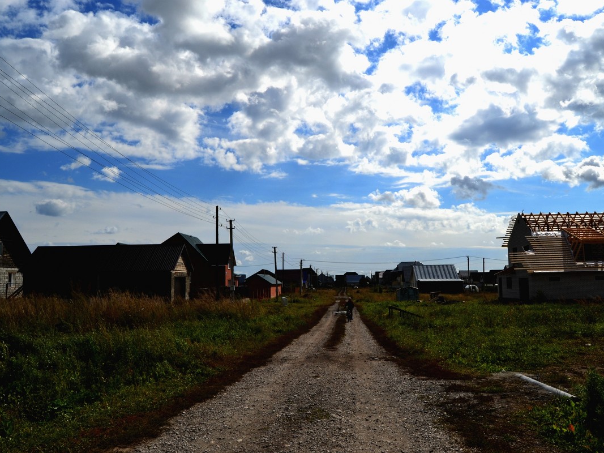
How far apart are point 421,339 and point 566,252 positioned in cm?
2590

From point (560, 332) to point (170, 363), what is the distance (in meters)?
14.1

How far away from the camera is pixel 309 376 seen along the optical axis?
11.9m

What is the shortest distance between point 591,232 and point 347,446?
4038 centimetres

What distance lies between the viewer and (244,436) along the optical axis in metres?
7.25

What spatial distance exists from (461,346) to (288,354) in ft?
18.5

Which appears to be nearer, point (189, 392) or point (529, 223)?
point (189, 392)

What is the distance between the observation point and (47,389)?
9904 millimetres

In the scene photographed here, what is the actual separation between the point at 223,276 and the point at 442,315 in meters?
37.8

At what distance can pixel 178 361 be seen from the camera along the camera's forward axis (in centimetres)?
1282

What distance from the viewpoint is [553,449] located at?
6.33m

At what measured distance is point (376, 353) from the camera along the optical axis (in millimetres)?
16098

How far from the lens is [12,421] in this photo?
27.0 ft

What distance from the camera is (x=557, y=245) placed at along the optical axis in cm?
3870

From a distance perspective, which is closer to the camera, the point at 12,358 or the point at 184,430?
the point at 184,430

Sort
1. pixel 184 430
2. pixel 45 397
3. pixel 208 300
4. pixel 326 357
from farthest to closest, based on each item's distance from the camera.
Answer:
pixel 208 300 > pixel 326 357 > pixel 45 397 > pixel 184 430

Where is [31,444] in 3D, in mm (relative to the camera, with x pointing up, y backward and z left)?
(-3282, -7247, 4067)

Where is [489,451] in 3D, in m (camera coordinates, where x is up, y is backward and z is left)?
(-2.93, -6.26, -2.45)

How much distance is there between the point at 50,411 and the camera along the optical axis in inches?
352

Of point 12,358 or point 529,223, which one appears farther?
point 529,223

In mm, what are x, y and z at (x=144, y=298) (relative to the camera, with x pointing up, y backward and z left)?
(-3196, -21466, 7038)

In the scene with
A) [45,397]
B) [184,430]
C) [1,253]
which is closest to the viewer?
[184,430]

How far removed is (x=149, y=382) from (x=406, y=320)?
16.8 m
